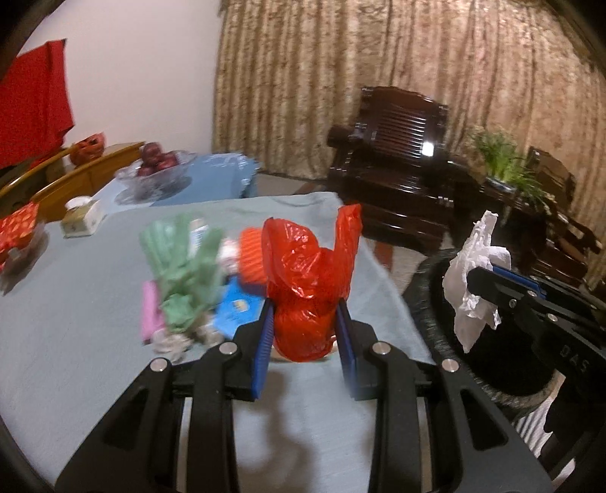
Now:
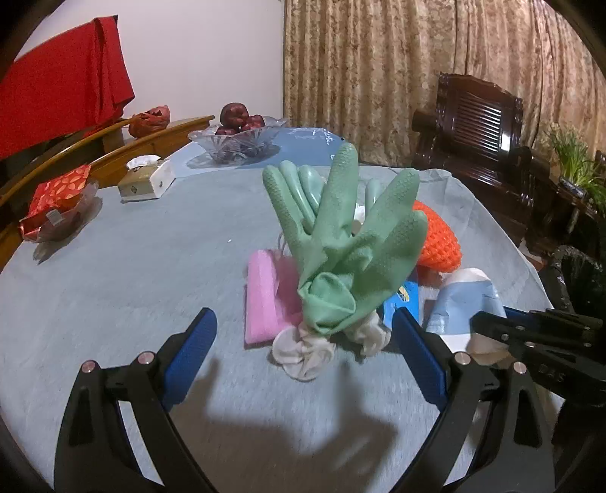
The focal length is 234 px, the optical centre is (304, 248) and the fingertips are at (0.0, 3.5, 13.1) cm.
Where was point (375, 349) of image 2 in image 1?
[211, 342]
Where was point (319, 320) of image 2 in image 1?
[171, 323]
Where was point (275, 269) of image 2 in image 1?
[157, 292]
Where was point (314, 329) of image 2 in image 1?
[171, 329]
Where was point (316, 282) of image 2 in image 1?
[169, 300]
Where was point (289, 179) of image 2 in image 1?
[153, 234]
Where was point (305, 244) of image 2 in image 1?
[162, 277]
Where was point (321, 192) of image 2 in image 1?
[172, 241]
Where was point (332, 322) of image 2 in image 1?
[179, 324]
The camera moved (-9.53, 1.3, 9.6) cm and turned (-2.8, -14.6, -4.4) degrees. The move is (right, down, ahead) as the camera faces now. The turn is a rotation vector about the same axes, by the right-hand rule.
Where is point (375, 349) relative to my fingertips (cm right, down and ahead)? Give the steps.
Match in image 1: (211, 342)
Lens distortion: too large to triangulate
Depth by eye ≈ 14.8 cm
Right of the camera ≈ 4.9 cm
Down from the camera ≈ 7.0 cm
Offset = (right, down, depth) − fingertips = (4.9, 7.0, 14.8) − (0.0, 3.5, 13.1) = (4.9, 3.5, 1.7) cm
Between the fingers? no
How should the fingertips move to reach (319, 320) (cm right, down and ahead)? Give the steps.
Match in image 1: (171, 323)
Lens distortion: too large to triangulate
Depth by eye ≈ 14.0 cm
Right of the camera = (x − centre x) × depth / focal length = (319 − 304) × 14.0 / 234 = 0.9 cm
Down from the camera = (y − centre y) × depth / focal length = (320 − 248) × 14.0 / 234 = 4.3 cm
Offset = (right, down, depth) − fingertips = (0.9, 4.3, 14.0) − (0.0, 3.5, 13.1) = (0.9, 0.8, 0.9) cm
Between the fingers? maybe
